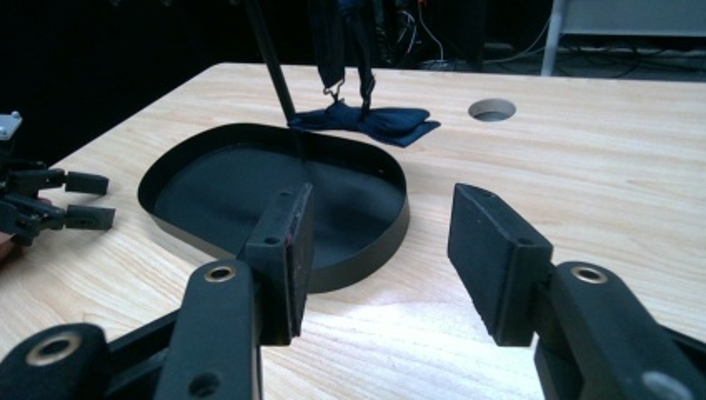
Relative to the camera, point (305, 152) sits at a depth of 38.6 centimetres.
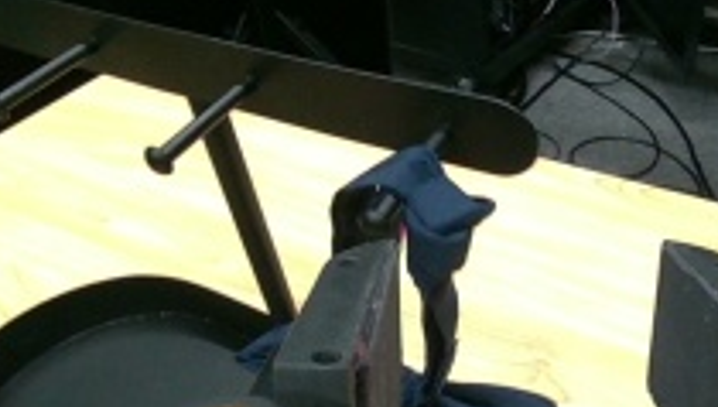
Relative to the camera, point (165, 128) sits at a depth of 60.7 centimetres.
